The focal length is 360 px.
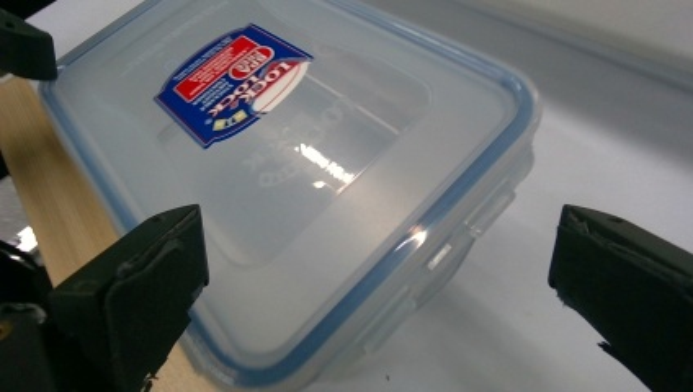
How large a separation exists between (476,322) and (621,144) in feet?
0.356

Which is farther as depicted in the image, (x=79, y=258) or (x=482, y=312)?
(x=79, y=258)

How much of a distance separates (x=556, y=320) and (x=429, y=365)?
0.170 ft

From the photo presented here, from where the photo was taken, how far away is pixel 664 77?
6.78 inches

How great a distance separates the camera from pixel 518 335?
0.448ft

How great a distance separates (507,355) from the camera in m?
0.134

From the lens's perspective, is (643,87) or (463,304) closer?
(463,304)

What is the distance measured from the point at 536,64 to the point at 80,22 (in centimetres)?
39.3

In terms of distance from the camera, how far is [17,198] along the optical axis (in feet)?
0.902

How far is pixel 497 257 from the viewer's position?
152mm

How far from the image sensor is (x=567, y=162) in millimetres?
165

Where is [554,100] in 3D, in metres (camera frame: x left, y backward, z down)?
(-0.108, -0.182, -0.049)

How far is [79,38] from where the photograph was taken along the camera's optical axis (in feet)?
1.050

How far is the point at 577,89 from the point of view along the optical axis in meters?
0.183

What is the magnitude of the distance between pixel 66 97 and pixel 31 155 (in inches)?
6.95

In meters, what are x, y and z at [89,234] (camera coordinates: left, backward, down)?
(0.166, -0.228, 0.025)
